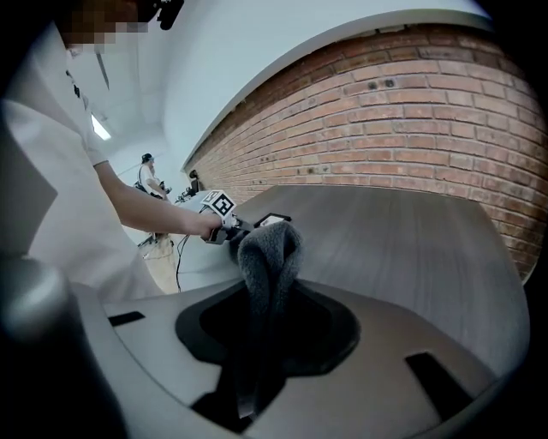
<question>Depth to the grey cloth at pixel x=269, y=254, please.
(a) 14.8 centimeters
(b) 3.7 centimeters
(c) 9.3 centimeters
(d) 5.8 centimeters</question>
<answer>(c) 9.3 centimeters</answer>
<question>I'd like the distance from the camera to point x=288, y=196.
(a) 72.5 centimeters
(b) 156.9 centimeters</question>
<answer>(a) 72.5 centimeters</answer>
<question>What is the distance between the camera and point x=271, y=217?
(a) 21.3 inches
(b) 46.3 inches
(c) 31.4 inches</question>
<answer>(a) 21.3 inches</answer>
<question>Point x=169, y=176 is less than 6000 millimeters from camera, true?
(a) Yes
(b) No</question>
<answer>(a) Yes</answer>
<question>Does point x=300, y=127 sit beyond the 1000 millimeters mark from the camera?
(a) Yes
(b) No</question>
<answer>(b) No</answer>
